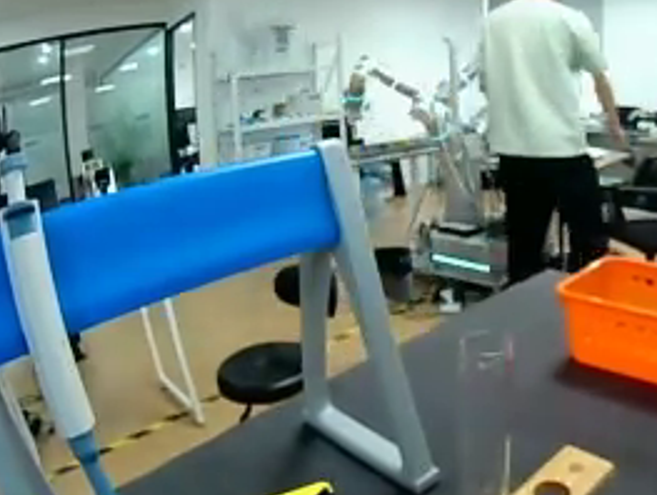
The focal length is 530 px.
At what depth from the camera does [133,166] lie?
18.791ft

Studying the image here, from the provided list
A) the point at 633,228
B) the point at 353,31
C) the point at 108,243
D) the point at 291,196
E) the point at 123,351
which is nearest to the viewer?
the point at 108,243

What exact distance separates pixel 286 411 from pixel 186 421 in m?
1.642

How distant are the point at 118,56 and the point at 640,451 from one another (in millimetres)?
6151

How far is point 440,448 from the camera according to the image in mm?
450

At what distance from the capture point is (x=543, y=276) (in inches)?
32.37

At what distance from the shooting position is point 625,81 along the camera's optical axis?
187.87 inches

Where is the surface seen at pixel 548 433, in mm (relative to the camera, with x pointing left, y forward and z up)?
(-195, 435, -173)

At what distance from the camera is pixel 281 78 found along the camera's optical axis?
4.981 m

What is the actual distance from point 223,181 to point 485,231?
8.600ft

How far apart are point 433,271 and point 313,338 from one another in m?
2.609

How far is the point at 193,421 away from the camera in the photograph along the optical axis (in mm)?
2004

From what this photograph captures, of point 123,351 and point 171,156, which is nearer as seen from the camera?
point 123,351

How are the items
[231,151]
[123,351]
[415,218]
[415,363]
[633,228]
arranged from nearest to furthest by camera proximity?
[415,363] → [633,228] → [123,351] → [415,218] → [231,151]

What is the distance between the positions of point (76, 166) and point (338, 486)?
5.625 meters

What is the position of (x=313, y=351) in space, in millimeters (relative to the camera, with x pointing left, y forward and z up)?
(16, 484, -93)

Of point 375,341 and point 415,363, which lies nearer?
point 375,341

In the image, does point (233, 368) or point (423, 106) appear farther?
point (423, 106)

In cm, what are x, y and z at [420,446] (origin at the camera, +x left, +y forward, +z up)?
(-6.8, 39.8, -15.8)

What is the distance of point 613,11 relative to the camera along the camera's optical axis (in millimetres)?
4705

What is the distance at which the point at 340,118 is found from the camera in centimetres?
522.6

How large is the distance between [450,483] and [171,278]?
10.82 inches

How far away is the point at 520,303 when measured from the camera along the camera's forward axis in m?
0.721
